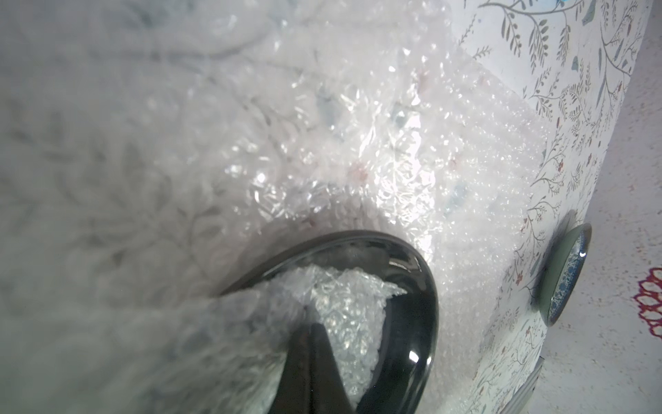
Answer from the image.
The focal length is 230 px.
Is the pointing axis of your fingers within 40 mm of the bubble wrap located at (212,132)? Reply YES or NO.
NO

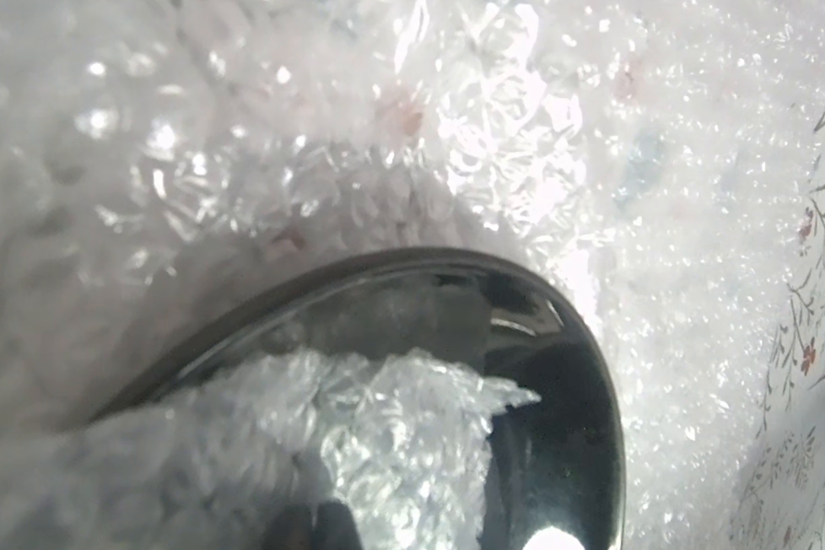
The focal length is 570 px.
Is the pointing axis of your fingers within 40 mm of the bubble wrap located at (53,22)? Reply YES or NO.
NO

